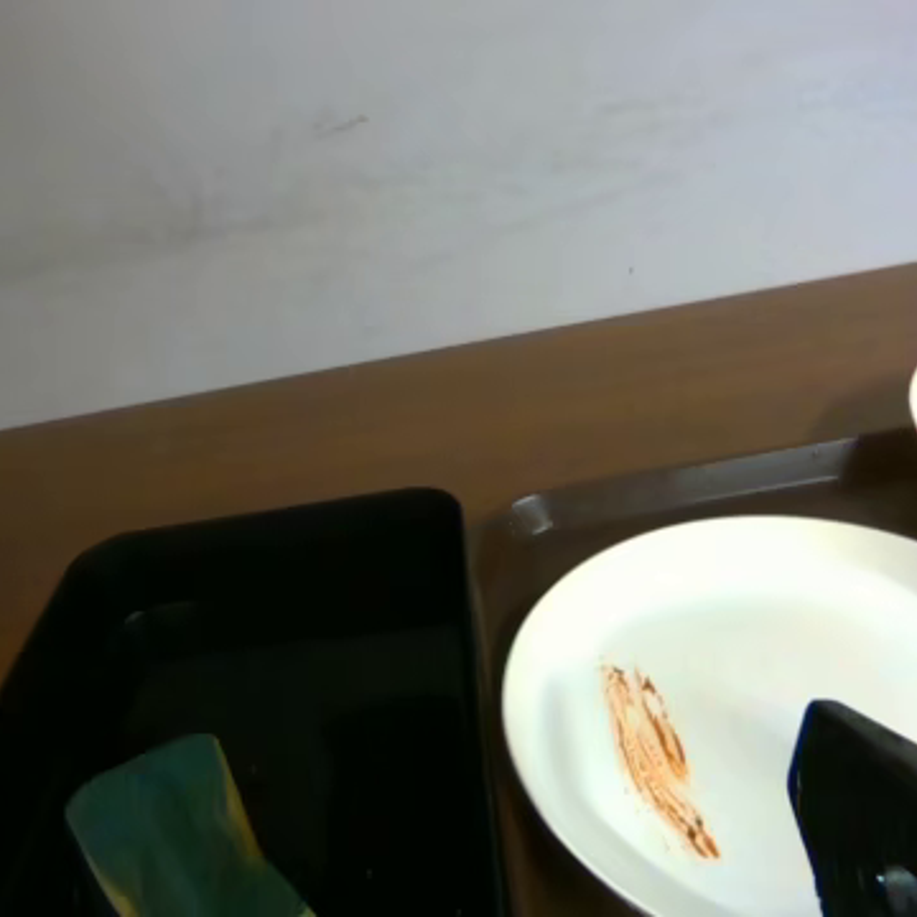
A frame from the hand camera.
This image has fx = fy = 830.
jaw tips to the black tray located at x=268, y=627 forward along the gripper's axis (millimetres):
240
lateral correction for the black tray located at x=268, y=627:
left
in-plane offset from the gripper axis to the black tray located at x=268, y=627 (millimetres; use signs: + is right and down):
[-57, 167]
